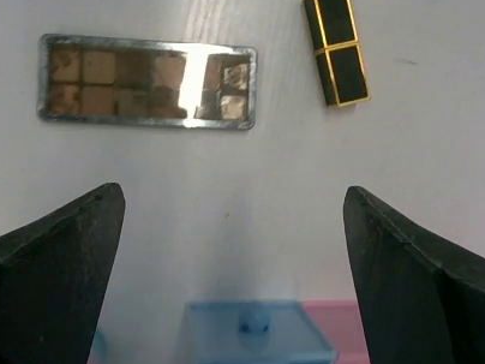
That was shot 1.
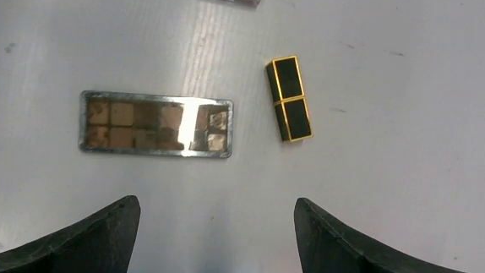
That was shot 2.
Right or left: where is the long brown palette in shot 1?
left
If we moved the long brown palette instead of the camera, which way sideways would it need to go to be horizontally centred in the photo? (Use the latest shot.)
right
